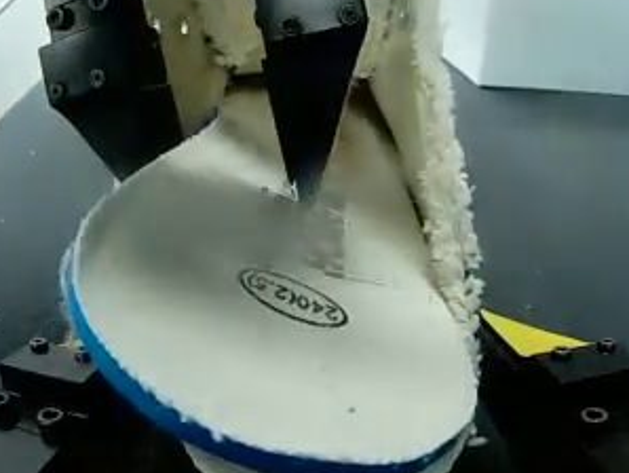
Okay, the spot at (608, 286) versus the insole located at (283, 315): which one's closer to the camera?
The insole located at (283, 315)
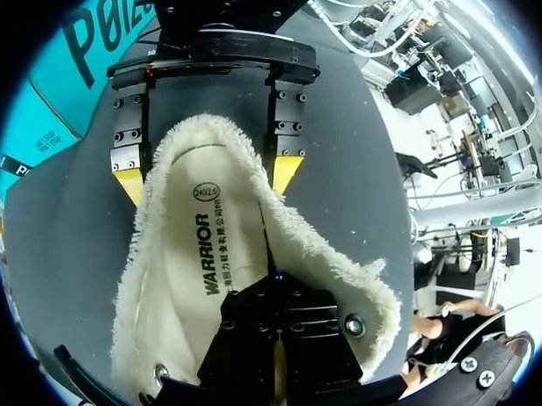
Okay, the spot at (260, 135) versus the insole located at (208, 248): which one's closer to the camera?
The insole located at (208, 248)
